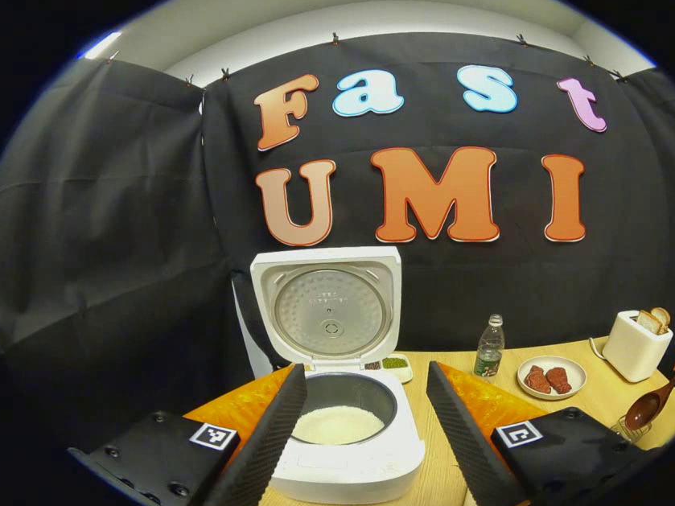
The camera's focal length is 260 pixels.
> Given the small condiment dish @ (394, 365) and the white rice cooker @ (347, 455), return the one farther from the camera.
The small condiment dish
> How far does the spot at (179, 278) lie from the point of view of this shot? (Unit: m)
Around 0.784m
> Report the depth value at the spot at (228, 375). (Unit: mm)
Around 933mm
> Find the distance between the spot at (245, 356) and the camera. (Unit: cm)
Around 108.3cm
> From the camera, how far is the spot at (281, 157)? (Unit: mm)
Around 858mm
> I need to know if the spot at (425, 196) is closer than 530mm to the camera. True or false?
False
